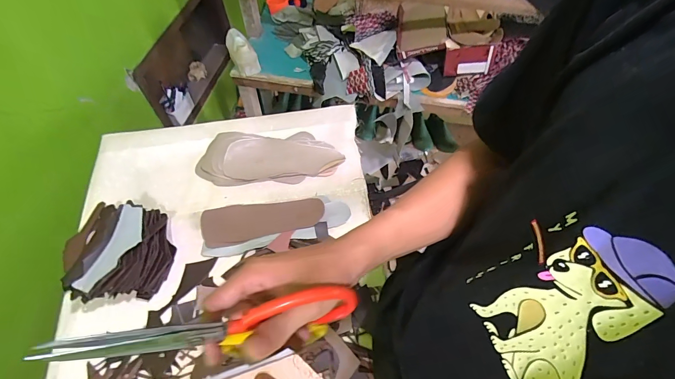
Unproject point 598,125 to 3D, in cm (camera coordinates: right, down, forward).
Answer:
(15.2, -3.7, 20.3)

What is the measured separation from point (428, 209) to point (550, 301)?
146 mm

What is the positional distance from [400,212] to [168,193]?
0.59 meters

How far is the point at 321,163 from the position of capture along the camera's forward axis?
782mm

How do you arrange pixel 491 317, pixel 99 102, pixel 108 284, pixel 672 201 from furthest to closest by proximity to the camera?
pixel 99 102, pixel 108 284, pixel 491 317, pixel 672 201

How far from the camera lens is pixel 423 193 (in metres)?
0.36

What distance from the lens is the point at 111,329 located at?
24.15 inches

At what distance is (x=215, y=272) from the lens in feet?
2.20

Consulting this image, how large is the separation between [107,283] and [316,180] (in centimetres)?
42.2

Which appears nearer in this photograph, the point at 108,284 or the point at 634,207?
the point at 634,207

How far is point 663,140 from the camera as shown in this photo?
0.17m

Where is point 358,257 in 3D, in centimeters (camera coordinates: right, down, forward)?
(1.9, 6.0, 31.1)

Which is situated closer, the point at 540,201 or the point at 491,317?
the point at 540,201

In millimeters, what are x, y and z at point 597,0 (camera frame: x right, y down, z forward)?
(169, -123, 227)

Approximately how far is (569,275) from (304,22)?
1173mm

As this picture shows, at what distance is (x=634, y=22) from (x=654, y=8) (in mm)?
10

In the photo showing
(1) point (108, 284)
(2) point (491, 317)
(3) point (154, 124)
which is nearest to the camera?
(2) point (491, 317)

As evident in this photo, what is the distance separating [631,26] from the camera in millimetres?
201

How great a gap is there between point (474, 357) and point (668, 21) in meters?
0.26

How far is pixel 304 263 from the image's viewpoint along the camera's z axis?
0.29 meters

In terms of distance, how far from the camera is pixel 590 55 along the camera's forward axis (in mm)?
221

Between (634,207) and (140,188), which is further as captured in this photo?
(140,188)

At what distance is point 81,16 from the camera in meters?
1.20
